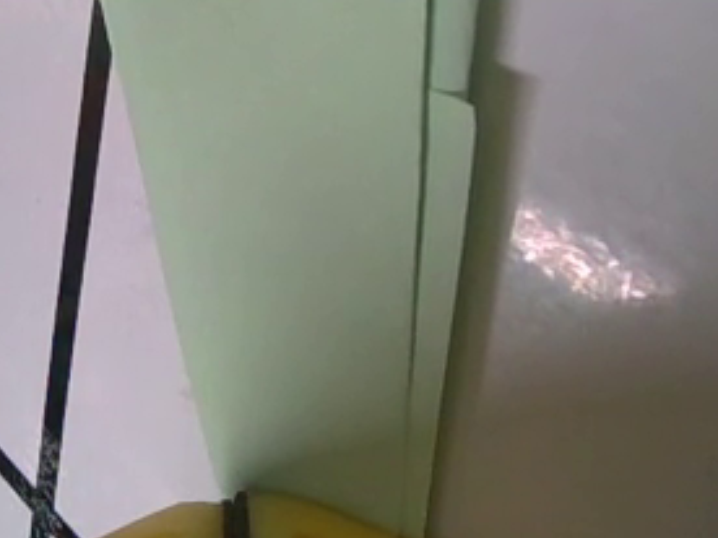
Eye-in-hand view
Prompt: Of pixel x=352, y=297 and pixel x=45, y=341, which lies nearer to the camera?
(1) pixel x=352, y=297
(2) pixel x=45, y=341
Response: 1

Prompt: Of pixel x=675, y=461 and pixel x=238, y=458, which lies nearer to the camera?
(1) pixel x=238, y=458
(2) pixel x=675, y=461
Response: 2

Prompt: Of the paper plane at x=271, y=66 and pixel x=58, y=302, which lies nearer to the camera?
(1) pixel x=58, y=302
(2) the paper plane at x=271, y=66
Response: 2

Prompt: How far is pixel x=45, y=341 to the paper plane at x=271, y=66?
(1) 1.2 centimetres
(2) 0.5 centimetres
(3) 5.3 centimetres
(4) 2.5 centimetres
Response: 3

